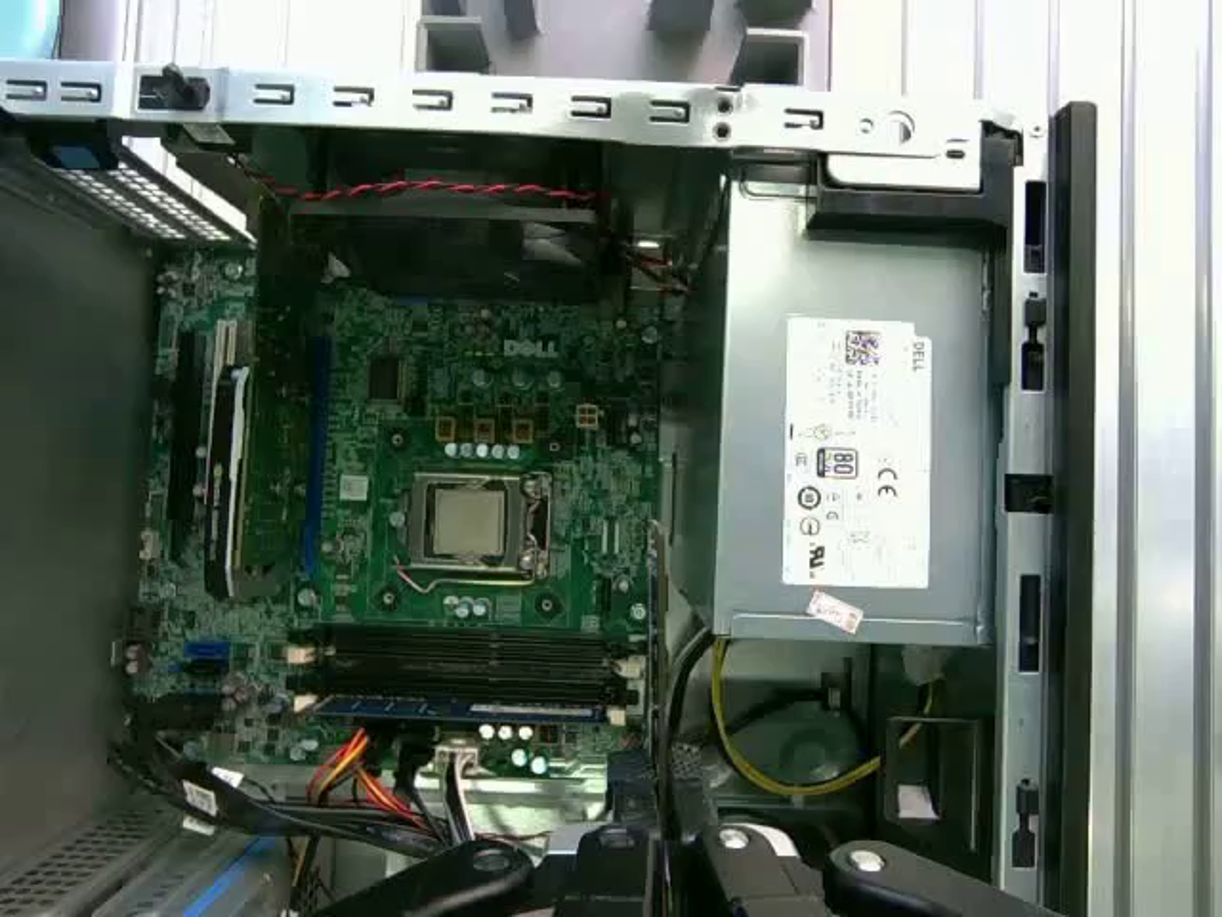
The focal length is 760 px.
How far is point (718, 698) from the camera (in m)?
0.33
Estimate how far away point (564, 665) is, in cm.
35.1
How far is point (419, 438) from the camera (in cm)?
36.1
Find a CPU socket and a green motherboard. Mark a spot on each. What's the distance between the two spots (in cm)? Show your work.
CPU socket: at (472, 524), depth: about 35.4 cm
Green motherboard: at (451, 457), depth: about 35.8 cm
Gap in the image plane: about 3.3 cm
Depth gap = 35.8 - 35.4 = 0.4 cm
Total distance = sqrt(gap in the image plane^2 + depth gap^2) = sqrt(3.3^2 + 0.4^2) = 3.3 cm
